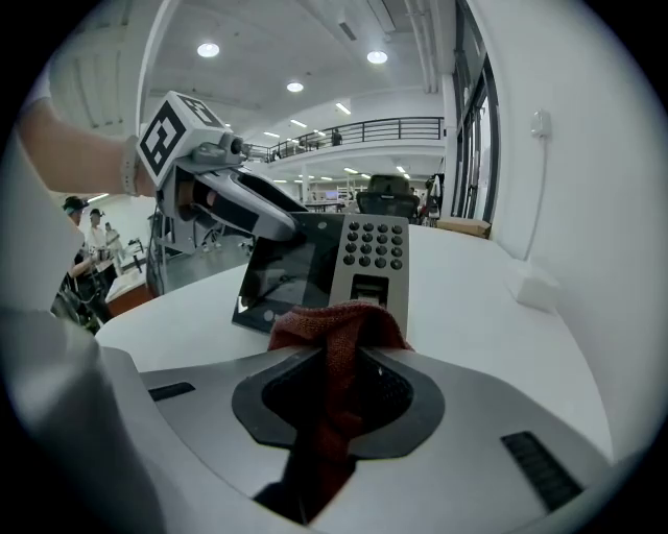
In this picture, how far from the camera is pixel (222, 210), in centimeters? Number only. 11.0
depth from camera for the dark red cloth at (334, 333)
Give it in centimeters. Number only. 9.6
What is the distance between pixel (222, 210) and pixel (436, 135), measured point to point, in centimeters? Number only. 591.7
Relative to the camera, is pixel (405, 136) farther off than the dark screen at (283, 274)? yes
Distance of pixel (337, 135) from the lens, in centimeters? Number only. 474.6
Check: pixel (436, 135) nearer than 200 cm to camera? no
